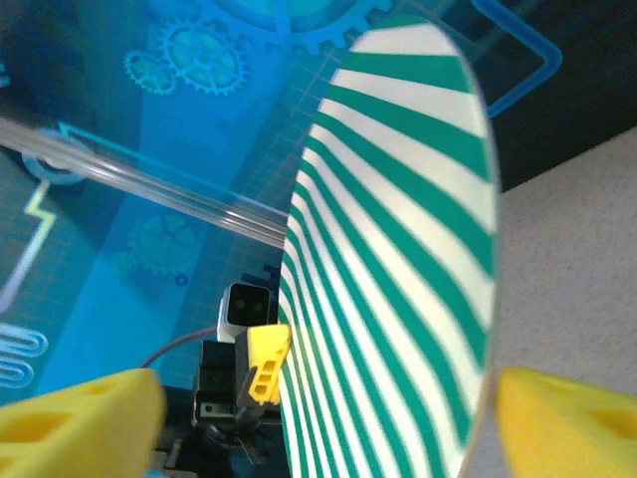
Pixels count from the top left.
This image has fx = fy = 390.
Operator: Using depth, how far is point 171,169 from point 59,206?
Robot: About 0.233 m
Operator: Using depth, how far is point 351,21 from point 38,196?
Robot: About 0.701 m
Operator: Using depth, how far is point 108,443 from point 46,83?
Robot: About 0.780 m
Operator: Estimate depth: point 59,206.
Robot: About 0.781 m
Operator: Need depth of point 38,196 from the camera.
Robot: About 0.771 m
